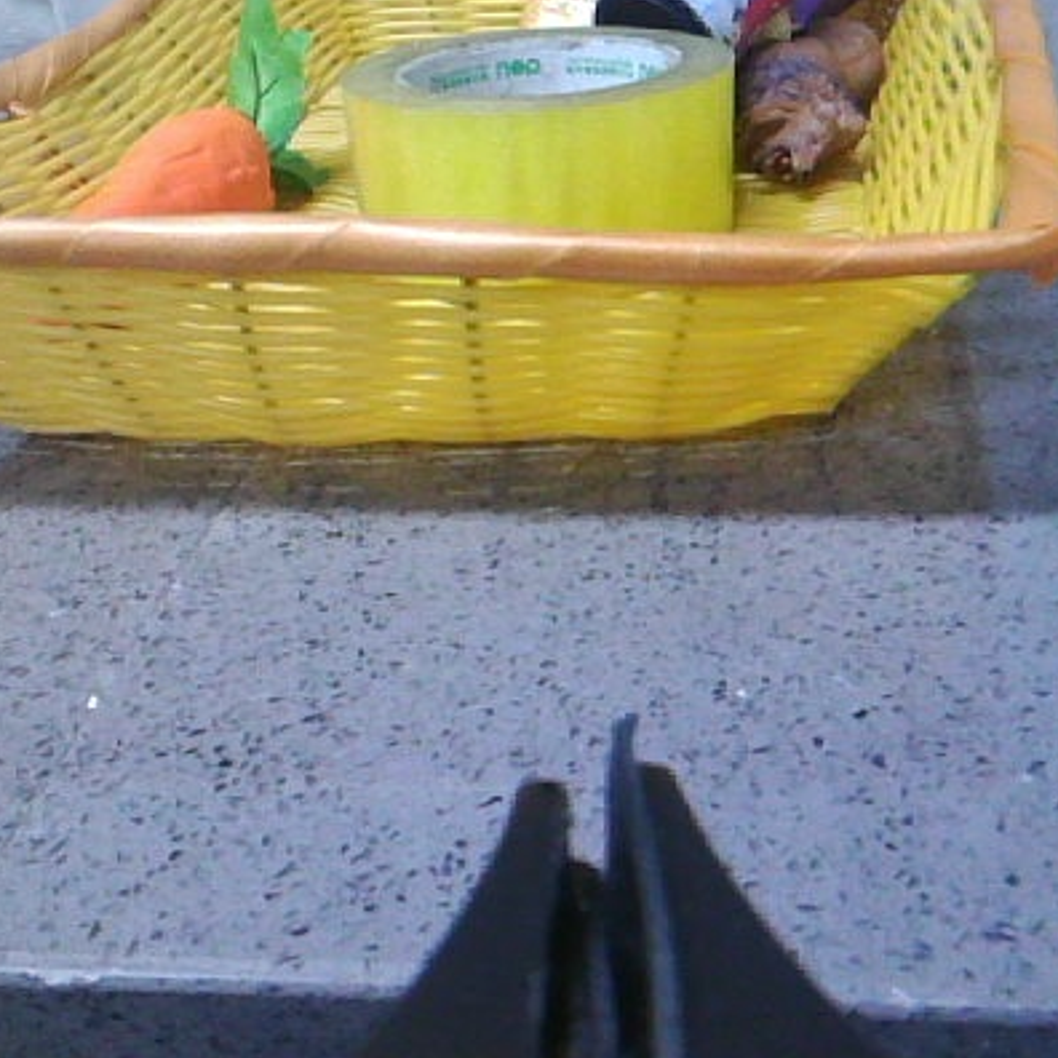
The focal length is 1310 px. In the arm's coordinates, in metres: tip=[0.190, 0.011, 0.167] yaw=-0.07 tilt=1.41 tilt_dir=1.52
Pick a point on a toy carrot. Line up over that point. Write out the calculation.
Toy carrot: pixel (212, 158)
Where the gripper would land: below the picture
Error right in the picture ≈ -0.111 m
Error up in the picture ≈ 0.303 m
Picture right, in the arm's axes = (cos(yaw), sin(yaw)) = (cos(-0.07), sin(-0.07)) = (0.998, -0.070)
Picture up, in the arm's axes = (-sin(yaw), cos(yaw)) = (0.070, 0.998)
Move = error right · picture right + error up · picture up = -0.111 · (0.998, -0.070) + 0.303 · (0.070, 0.998) = (-0.090, 0.310) m
Target = tip + move = (0.190, 0.011) + (-0.090, 0.310) = (0.100, 0.321) m
Length of the move = √((-0.090)² + 0.310²) = 0.323 m
Lined up before moving (within 0.02 m)? 0.323 ≥ 0.02, so no
